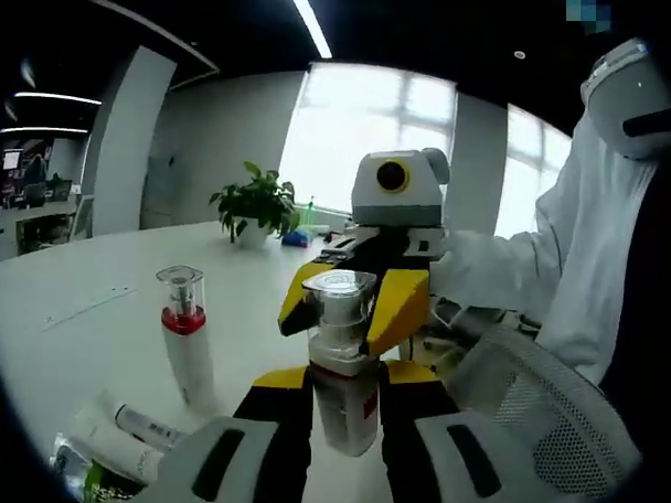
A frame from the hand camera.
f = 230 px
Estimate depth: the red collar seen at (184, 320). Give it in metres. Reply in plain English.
Looking through the camera, the red collar seen at (184, 320) is about 0.17 meters away.

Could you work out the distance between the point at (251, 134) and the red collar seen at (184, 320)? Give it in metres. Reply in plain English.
Measured in 3D, the distance from the point at (251, 134) to the red collar seen at (184, 320) is 2.85 meters.

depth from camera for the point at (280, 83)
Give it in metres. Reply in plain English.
Looking through the camera, the point at (280, 83) is about 2.29 meters away.

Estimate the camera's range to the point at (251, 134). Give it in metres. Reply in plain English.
Seen from the camera, the point at (251, 134) lies at a depth of 2.43 meters.

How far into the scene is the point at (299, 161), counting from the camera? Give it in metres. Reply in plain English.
The range from the camera to the point at (299, 161) is 2.44 meters.

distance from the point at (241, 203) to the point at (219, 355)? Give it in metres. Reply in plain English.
The estimated distance from the point at (219, 355) to the point at (241, 203) is 0.69 meters.

